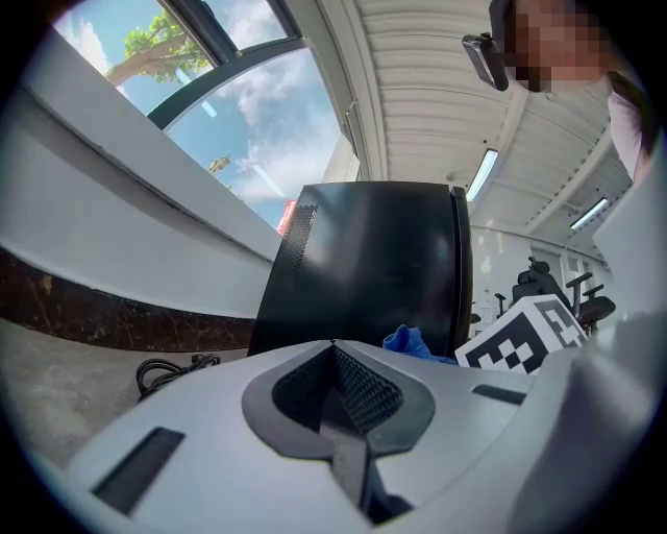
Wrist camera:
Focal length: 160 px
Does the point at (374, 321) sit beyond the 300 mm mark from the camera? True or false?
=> False
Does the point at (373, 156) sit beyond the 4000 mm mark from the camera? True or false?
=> False
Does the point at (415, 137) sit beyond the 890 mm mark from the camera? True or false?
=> True
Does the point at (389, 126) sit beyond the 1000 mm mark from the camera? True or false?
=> True
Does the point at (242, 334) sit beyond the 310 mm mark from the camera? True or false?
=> True
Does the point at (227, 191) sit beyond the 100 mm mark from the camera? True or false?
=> True
